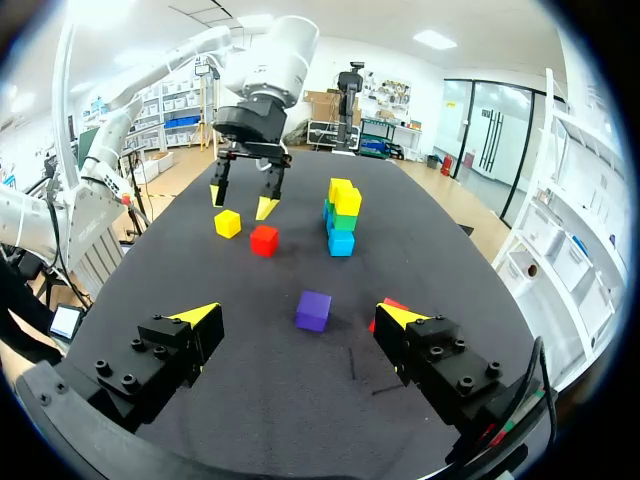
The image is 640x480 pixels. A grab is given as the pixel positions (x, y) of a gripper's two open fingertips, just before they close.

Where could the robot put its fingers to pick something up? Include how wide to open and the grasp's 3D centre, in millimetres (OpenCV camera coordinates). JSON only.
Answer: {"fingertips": [[210, 227], [248, 229]], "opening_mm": 67, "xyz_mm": [-126, -8, 326]}

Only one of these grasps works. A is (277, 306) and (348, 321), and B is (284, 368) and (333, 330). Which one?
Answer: A

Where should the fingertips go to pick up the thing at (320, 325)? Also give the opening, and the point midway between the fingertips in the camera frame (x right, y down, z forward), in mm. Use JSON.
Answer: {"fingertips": [[289, 309], [336, 322]], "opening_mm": 52, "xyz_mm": [6, 86, 209]}

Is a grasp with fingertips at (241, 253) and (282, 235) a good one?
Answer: Yes

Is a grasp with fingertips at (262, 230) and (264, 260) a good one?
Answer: No

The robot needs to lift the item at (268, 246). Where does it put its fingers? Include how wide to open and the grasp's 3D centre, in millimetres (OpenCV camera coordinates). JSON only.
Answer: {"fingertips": [[240, 243], [290, 247]], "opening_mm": 72, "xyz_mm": [-60, 17, 298]}

